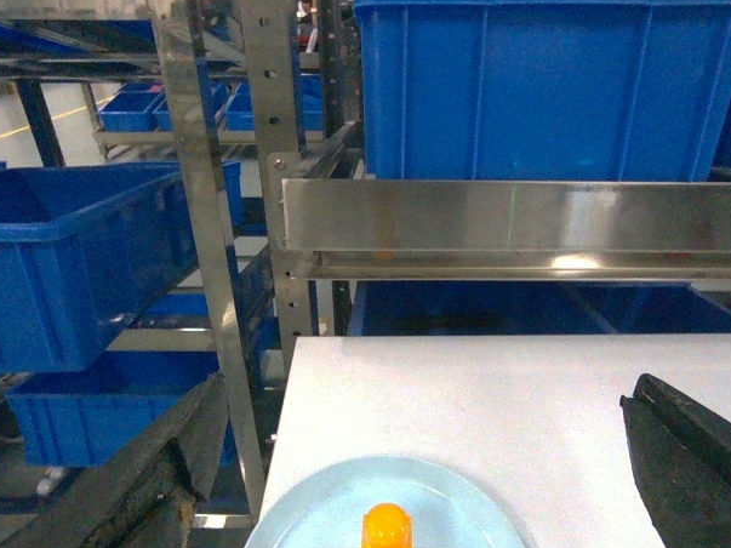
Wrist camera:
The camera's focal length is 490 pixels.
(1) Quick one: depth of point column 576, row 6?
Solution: 39.3 cm
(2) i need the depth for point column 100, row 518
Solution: 6.4 cm
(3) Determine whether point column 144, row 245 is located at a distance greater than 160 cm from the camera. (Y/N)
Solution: N
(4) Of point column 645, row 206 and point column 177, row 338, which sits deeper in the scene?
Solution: Point column 177, row 338
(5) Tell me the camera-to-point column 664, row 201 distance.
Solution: 44.2 cm
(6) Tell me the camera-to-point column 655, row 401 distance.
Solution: 9.0 cm
